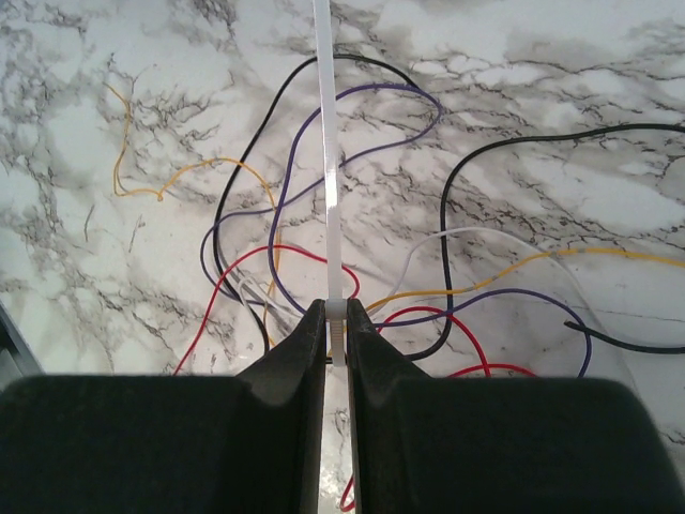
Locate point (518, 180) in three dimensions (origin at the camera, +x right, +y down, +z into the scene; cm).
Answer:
(9.1, -4.1, 21.9)

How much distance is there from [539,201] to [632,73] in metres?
0.082

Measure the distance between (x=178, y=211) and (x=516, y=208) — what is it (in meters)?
0.224

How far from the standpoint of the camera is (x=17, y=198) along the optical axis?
37.7 cm

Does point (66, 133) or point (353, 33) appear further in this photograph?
point (66, 133)

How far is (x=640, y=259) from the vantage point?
189 mm

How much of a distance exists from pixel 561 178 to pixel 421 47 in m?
0.122

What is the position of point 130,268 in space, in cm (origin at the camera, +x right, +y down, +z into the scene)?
(-15.5, 0.7, 30.2)

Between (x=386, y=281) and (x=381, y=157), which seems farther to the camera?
(x=381, y=157)

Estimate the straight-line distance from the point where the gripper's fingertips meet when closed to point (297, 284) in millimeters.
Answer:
102

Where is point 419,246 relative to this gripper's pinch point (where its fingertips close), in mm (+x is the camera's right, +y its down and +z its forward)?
(46, -25, 79)

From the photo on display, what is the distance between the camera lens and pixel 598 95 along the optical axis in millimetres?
216

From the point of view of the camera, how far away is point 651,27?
0.216 metres

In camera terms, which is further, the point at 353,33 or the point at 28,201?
the point at 28,201

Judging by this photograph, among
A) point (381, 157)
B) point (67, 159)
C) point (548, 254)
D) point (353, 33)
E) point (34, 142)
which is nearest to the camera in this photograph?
point (548, 254)

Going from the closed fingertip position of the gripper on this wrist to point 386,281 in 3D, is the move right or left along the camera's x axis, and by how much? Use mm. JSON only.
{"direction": "right", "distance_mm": 29}

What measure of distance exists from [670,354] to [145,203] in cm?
33.0

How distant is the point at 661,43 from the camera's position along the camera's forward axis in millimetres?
211

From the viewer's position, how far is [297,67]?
29.6 centimetres

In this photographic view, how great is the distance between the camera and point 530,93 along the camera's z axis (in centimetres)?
22.9

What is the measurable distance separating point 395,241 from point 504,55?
4.96 inches

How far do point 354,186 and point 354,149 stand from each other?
26 mm

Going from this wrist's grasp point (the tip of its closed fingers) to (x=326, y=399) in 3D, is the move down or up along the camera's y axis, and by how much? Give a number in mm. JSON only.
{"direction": "down", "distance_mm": 57}

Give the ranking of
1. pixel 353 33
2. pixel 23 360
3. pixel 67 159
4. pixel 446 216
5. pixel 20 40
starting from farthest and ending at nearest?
pixel 20 40
pixel 67 159
pixel 23 360
pixel 353 33
pixel 446 216

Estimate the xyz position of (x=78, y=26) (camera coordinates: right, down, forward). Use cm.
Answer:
(-26.8, -23.4, 41.8)

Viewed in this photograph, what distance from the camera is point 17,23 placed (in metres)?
0.467

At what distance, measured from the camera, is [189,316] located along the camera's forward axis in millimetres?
271
